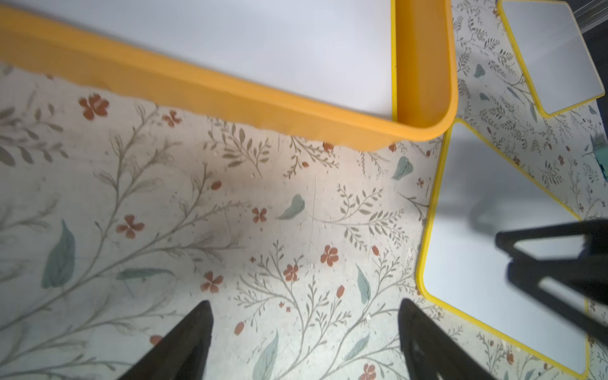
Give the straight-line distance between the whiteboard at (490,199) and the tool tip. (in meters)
That's about 0.299 m.
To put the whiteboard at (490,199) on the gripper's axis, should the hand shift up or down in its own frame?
It's down.
